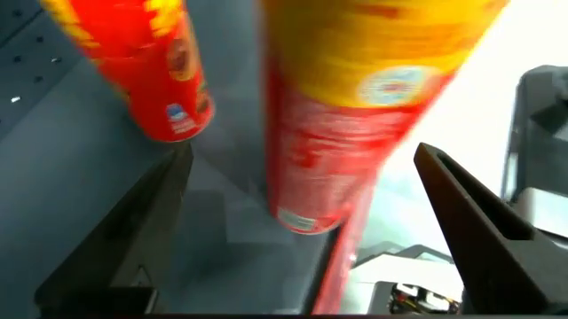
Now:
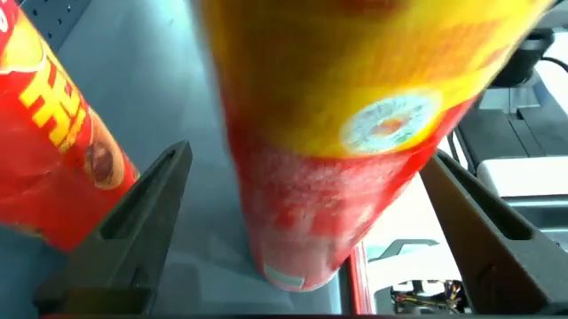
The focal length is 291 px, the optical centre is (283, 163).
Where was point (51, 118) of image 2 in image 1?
[157, 9]
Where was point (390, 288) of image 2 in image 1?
[394, 285]
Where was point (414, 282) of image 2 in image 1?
[420, 289]
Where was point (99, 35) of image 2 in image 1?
out of view
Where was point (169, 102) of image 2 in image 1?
[247, 33]
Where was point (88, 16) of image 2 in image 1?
out of view
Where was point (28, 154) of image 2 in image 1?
[136, 30]
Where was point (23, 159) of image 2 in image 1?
[132, 33]
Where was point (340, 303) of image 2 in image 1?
[324, 239]
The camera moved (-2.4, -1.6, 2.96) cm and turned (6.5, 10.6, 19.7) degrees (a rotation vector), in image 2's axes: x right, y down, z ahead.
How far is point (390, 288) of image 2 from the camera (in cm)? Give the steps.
In image 1: (394, 285)
Lens distortion: small
Corrected for the turn = (394, 285) rotated by (-6.5, -10.6, -19.7) degrees = (379, 280)
Disparity in x = 379 − 390 = -11 px
Pixels from centre = 379 − 283 = 96 px
Depth = (focal length × move right − pixels from centre × move ahead) ÷ disparity = (291 × (-2.4) − 96 × 2.96) ÷ (-11) = (-698.4 − 284.16) ÷ (-11) = -982.56 ÷ (-11) = 89.3 cm
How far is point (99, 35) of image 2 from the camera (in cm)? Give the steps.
In image 1: out of view, so can't triangulate
Depth ≈ 34.9 cm
